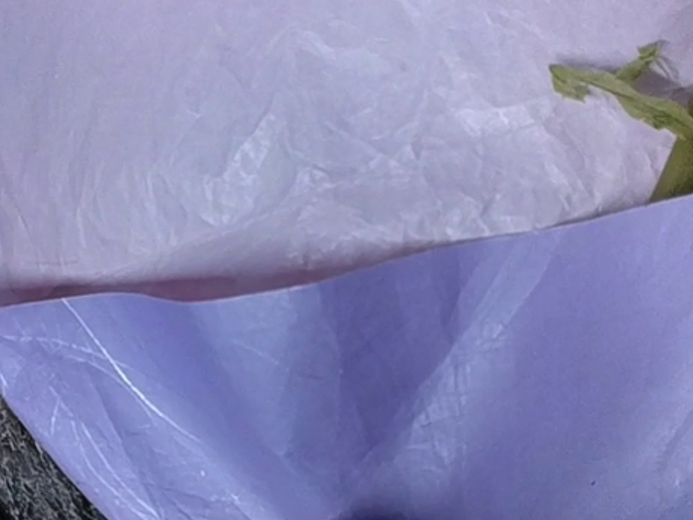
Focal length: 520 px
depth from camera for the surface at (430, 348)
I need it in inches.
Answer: 3.0 in or so.
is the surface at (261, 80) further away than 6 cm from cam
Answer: yep
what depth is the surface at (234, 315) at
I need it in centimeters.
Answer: Maybe 9.3 cm.
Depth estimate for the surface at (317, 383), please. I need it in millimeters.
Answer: Maybe 87 mm.
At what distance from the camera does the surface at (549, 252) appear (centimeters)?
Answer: That's 6.7 cm.
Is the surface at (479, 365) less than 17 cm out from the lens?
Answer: yep
